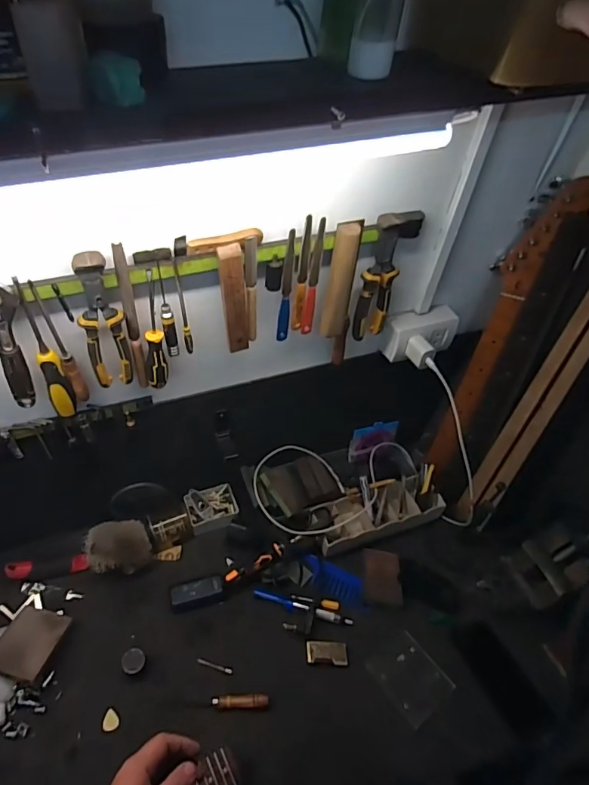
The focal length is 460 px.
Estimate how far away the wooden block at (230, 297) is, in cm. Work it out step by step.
Edges: (229, 244), (239, 351)
Actual span parallel to the image plane ≈ 15.3 cm
Span in the image = √((239 - 229)² + (351 - 244)²) = 107 px
Depth = focal length · actual span / span in the image = 460 · 15.3 / 107 = 65.8 cm
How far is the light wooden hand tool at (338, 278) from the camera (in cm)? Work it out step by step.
Edges: (351, 220), (331, 338)
Actual span parallel to the image plane ≈ 17.7 cm
Span in the image = √((351 - 331)² + (338 - 220)²) = 120 px
Depth = focal length · actual span / span in the image = 460 · 17.7 / 120 = 67.8 cm
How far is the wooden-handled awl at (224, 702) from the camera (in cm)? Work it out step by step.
Edges: (179, 702), (269, 702)
Actual span parallel to the image plane ≈ 15.1 cm
Span in the image = 269 - 179 = 90 px
Depth = focal length · actual span / span in the image = 460 · 15.1 / 90 = 77.2 cm
